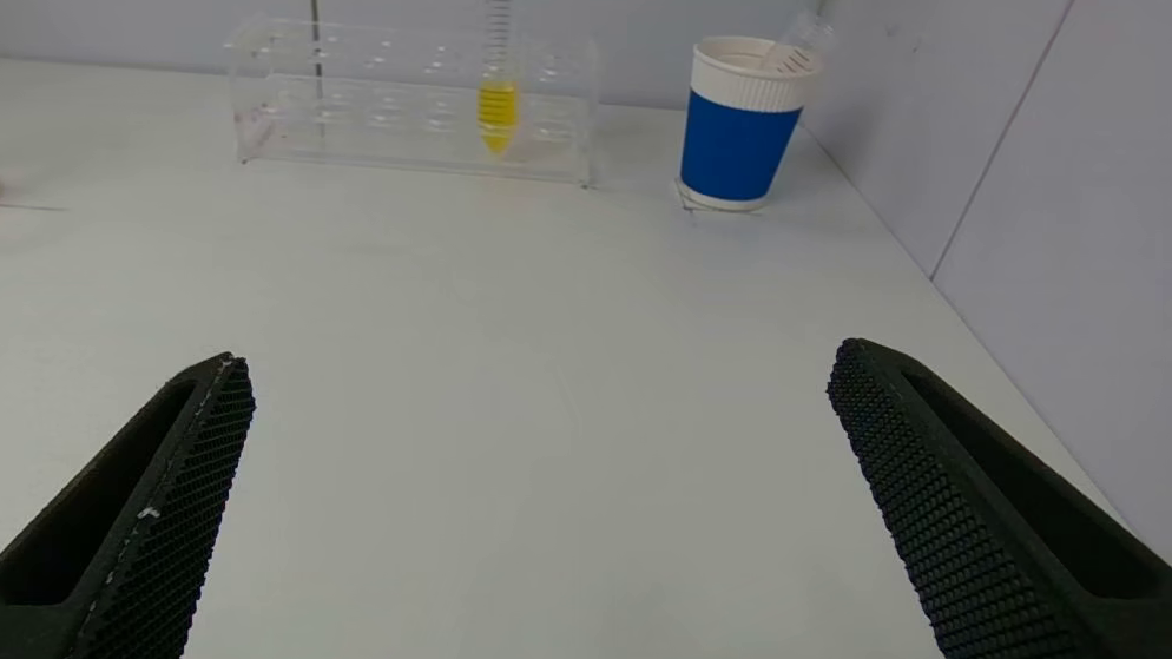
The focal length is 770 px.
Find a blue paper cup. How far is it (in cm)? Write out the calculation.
Pixel: (745, 105)
Edge pixels: (739, 210), (760, 38)
Apparent size = √((760 − 739)² + (210 − 38)²) = 173 px
Real size ≈ 11.1 cm
Depth = focal length × real size / apparent size = 770 × 11.1 / 173 = 49.4 cm
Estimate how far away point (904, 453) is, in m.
0.101
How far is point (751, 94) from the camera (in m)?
0.447
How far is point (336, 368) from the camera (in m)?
0.344
